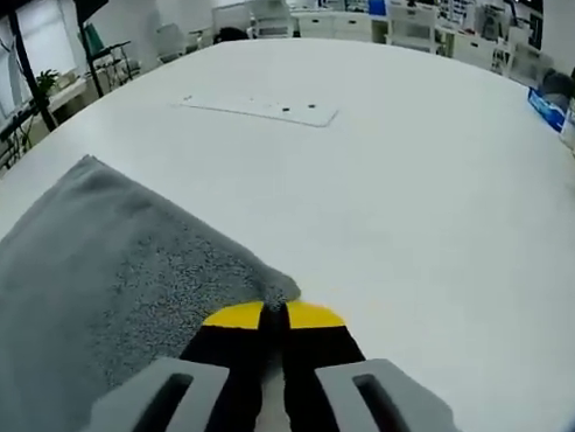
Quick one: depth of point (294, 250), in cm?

15.5 centimeters or so.

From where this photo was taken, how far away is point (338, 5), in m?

3.766 meters from the camera.

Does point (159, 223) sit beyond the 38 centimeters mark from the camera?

No

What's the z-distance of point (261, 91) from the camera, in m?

0.345 meters, roughly.

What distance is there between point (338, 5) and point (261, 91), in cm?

I'd say 557.5 centimeters.

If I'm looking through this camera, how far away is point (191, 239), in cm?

I'd say 14.9 centimeters.

